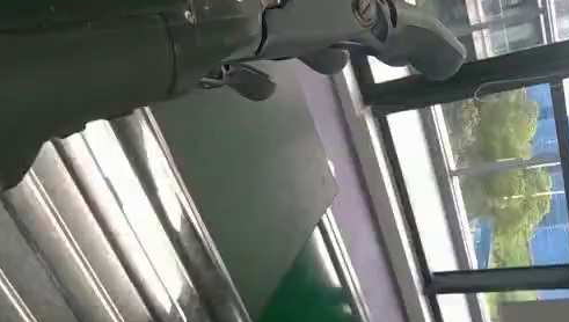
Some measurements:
Query: Let me know the depth of point [444, 88]. In inches, please. Digits only.
Result: 92.0
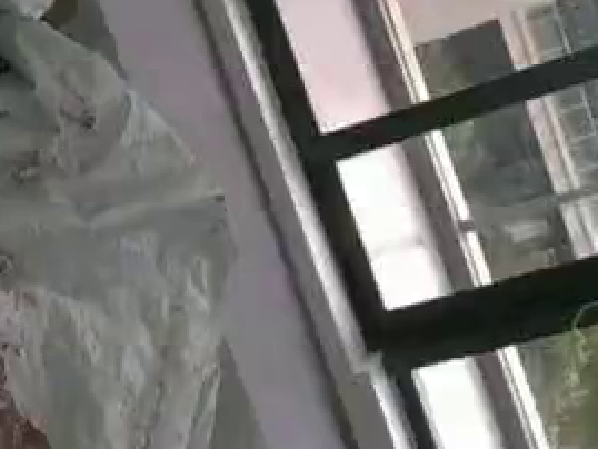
Query: Let me know the depth of point [214, 21]. In inches, please. Digits only.
Result: 88.2
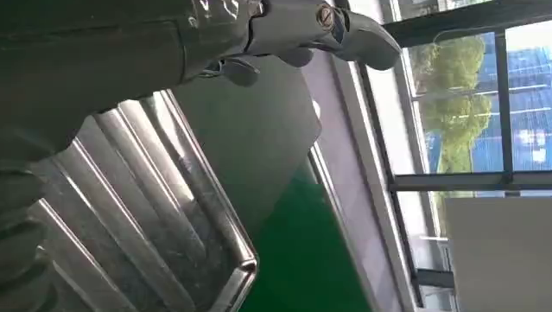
Query: Let me know the depth of point [97, 219]. In inches, please. Digits only.
Result: 11.2
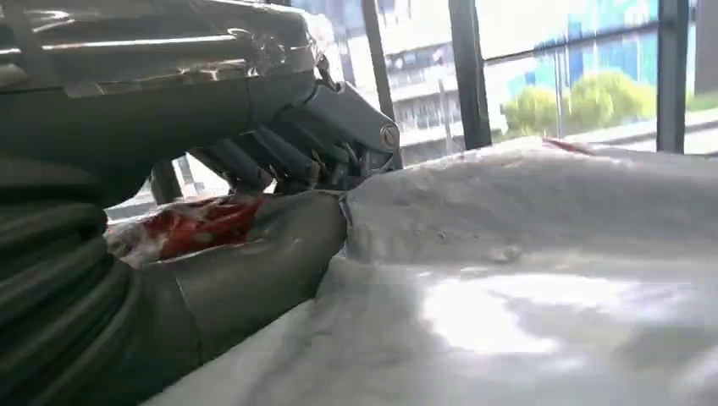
Query: Let me know the depth of point [672, 135]. In inches, please. Digits only.
Result: 87.3
